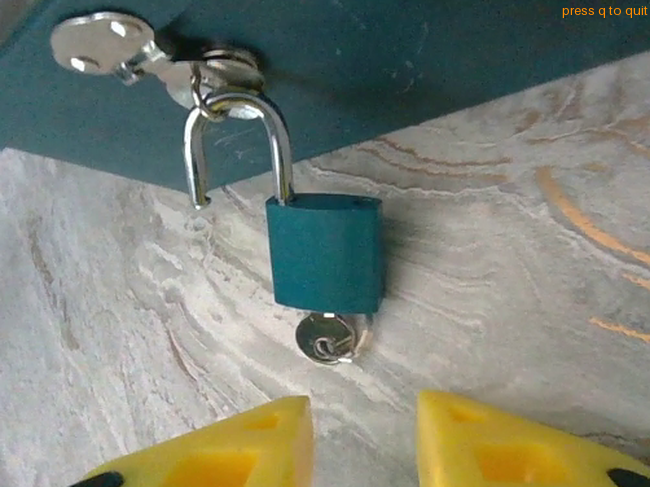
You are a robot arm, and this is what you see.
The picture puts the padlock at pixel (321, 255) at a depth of 105 mm.
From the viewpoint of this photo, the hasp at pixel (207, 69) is 90 mm away.
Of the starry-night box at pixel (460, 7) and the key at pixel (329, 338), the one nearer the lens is the starry-night box.
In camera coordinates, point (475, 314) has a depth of 99 mm.
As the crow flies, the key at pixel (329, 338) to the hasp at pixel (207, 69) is 65 mm.
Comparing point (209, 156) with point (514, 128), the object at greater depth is point (209, 156).
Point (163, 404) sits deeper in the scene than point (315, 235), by 69 mm.
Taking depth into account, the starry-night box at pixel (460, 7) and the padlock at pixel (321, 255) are 53 mm apart.
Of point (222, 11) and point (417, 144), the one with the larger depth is point (417, 144).
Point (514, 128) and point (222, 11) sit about 60 mm from each other.
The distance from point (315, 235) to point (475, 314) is 36 mm.
